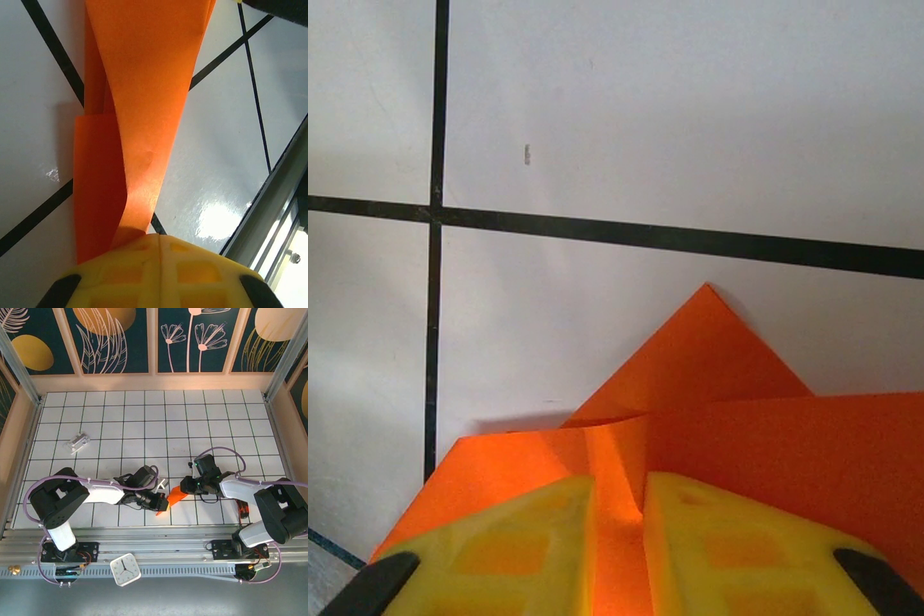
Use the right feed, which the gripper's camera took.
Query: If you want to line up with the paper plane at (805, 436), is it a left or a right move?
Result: Right
